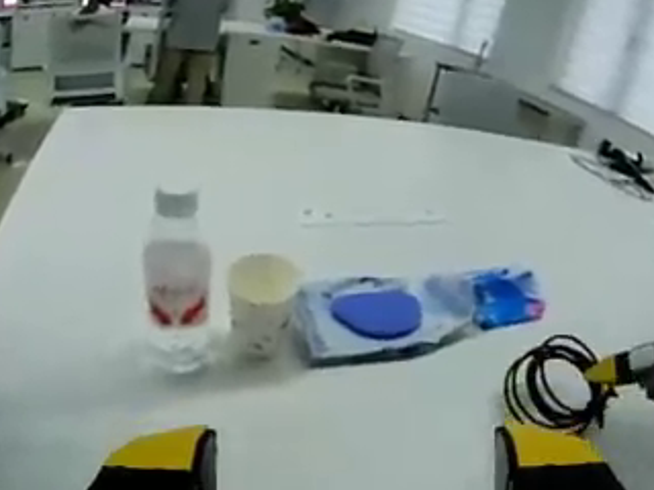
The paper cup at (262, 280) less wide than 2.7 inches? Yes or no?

yes

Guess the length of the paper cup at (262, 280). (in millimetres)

100

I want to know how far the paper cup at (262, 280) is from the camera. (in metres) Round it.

0.39

